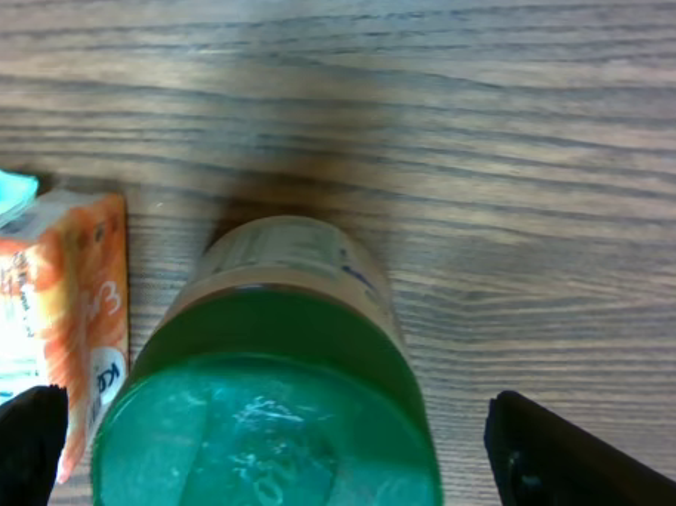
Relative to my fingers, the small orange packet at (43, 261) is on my left.
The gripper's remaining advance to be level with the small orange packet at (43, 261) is 3 centimeters.
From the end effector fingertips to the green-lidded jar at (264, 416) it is 2 centimeters.
